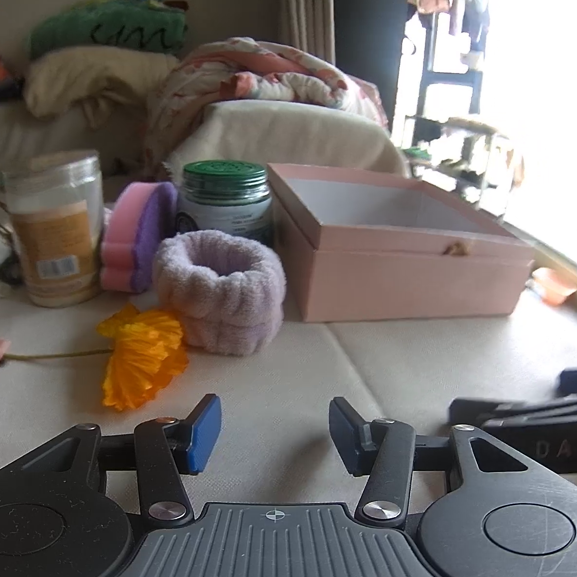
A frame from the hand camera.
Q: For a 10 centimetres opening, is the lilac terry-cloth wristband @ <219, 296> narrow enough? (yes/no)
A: yes
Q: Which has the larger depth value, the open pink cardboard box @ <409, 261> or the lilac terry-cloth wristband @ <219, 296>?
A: the open pink cardboard box
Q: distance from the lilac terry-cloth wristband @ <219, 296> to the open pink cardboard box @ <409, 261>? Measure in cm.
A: approximately 12.6 centimetres
